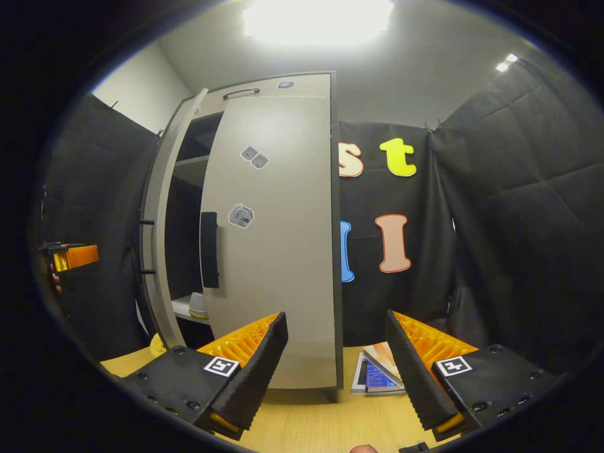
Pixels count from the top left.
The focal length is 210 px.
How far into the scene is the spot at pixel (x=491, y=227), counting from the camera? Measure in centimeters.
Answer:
It's roughly 47.2cm from the lens.
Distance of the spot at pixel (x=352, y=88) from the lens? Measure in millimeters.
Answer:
About 999mm from the camera.
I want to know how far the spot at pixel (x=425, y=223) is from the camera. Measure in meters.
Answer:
Roughly 0.818m.
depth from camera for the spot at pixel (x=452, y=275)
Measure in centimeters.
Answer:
About 71.0cm.
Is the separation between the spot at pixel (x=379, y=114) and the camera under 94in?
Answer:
Yes.
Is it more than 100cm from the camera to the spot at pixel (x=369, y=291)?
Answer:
No.
